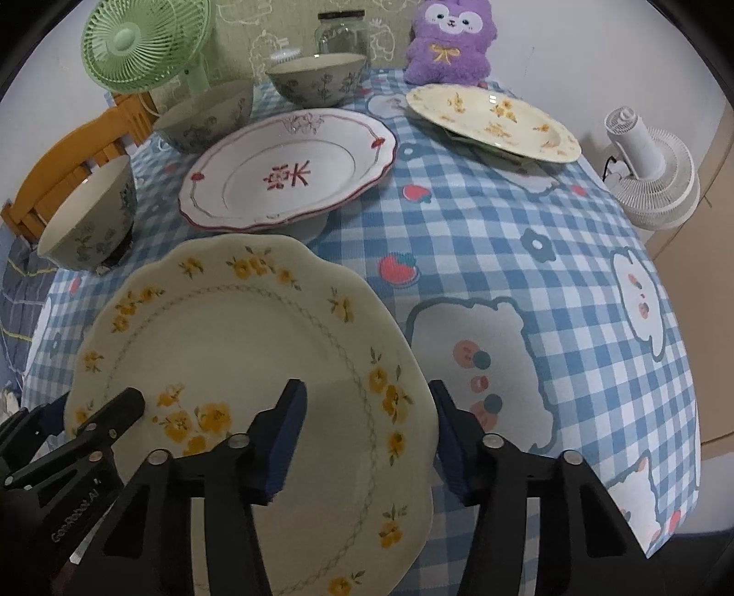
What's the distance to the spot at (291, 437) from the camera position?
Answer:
About 89 mm.
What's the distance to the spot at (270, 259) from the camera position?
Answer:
About 137 mm.
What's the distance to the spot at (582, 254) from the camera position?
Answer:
About 174 mm.
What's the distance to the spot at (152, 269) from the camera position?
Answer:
About 135 mm.
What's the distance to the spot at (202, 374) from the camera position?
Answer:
About 136 mm.
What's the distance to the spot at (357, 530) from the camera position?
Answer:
About 92 mm.
